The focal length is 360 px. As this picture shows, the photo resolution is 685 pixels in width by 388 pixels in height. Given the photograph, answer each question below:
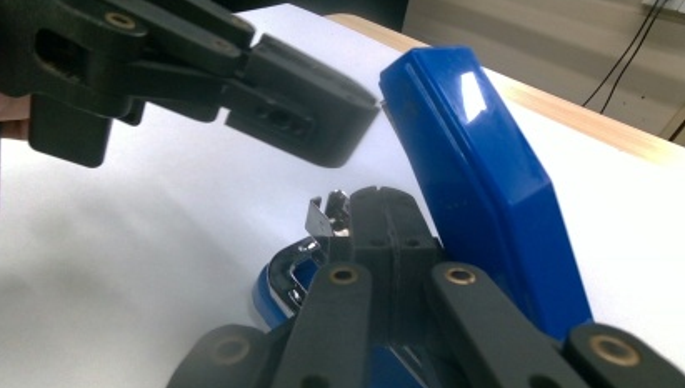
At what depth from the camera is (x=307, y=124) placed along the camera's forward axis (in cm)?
10.5

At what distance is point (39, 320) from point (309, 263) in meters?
0.102

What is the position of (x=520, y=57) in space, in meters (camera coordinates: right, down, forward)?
(0.626, -0.480, 1.259)

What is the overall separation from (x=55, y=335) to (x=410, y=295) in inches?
5.30

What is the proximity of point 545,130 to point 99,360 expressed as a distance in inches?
11.58

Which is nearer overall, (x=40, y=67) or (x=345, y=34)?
(x=40, y=67)

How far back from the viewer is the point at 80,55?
72mm

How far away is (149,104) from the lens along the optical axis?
255 millimetres

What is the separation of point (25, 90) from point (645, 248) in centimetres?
25.3

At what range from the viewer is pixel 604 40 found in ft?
3.563

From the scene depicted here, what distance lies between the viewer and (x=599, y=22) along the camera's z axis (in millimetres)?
1074

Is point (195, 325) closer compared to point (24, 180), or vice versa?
point (195, 325)

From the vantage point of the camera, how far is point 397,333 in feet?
0.249

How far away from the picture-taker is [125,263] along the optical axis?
0.513 ft

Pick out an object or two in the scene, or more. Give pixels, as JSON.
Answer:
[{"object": "metal staple channel", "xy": [322, 223]}]

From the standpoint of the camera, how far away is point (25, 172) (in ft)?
0.638

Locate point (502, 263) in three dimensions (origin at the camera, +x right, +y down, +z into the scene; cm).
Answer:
(3.0, 1.3, 6.8)

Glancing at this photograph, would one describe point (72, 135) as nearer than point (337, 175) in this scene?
Yes
